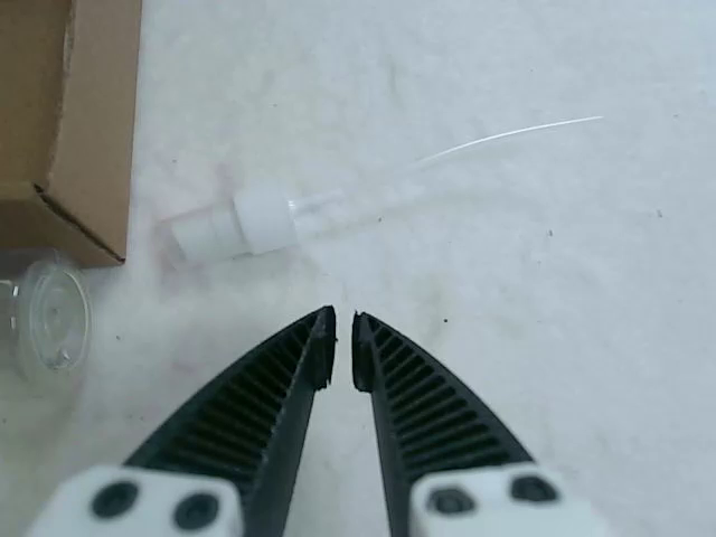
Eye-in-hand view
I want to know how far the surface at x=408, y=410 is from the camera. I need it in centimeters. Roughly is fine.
10 cm, roughly.
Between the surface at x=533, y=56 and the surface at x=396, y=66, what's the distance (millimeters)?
Around 62 mm, point to point.
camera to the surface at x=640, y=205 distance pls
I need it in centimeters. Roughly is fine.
Its depth is about 20 cm.
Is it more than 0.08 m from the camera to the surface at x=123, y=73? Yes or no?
Yes.
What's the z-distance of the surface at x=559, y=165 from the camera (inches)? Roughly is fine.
The surface at x=559, y=165 sits about 8 in away.
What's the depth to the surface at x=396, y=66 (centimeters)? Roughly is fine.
22 cm from the camera.
